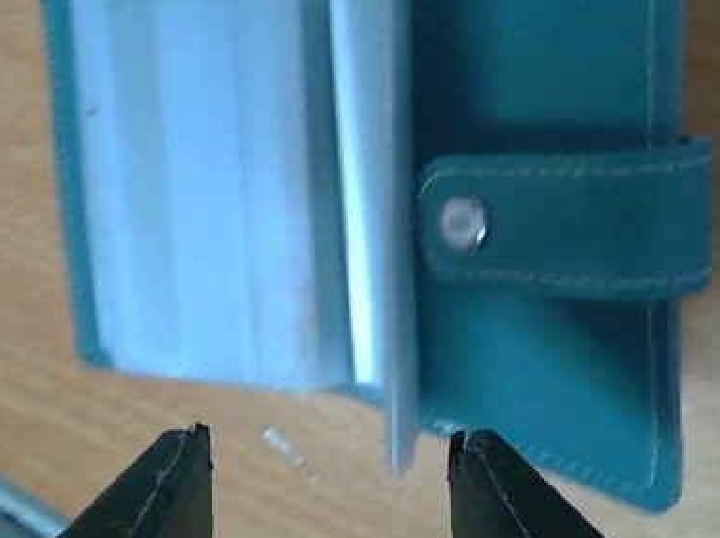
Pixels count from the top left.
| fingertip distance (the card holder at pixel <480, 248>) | 4 centimeters |
